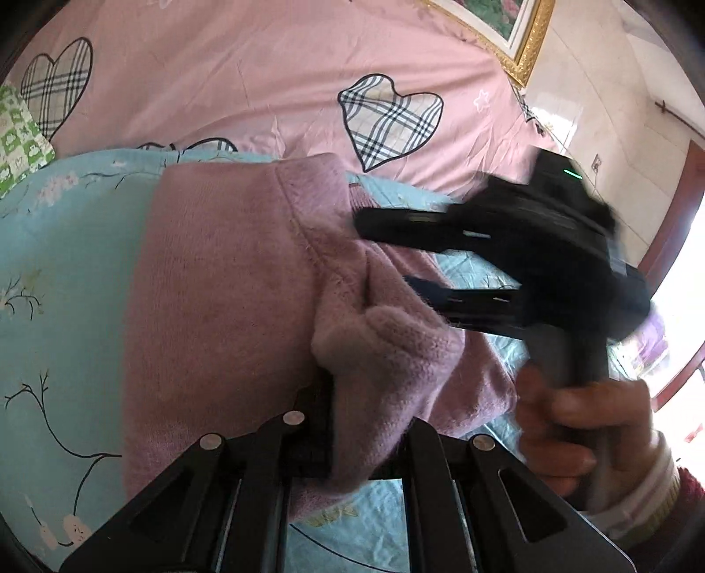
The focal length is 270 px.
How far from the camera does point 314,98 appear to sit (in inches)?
12.51

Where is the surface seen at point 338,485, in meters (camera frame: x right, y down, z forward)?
(-0.003, 0.061, 0.073)

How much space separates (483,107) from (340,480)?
65.0cm

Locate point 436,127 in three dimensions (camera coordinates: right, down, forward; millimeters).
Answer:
(168, -317, 418)

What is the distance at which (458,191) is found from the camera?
0.51m

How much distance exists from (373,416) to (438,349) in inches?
1.10

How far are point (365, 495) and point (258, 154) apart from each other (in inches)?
16.52

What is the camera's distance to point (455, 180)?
498mm

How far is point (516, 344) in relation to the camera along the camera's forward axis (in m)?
0.29

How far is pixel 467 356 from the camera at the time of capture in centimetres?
22.4

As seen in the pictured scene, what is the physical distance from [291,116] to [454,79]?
0.33 metres

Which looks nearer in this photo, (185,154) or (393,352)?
(393,352)

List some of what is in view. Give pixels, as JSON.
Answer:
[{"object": "turquoise floral bedsheet", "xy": [57, 265]}, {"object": "mauve knitted sweater", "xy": [220, 281]}]

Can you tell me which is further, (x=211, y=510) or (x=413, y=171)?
(x=413, y=171)

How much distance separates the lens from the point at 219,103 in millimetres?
274

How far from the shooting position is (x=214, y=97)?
264mm

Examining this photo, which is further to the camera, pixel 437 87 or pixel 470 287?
pixel 437 87

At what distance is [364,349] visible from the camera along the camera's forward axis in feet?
0.27
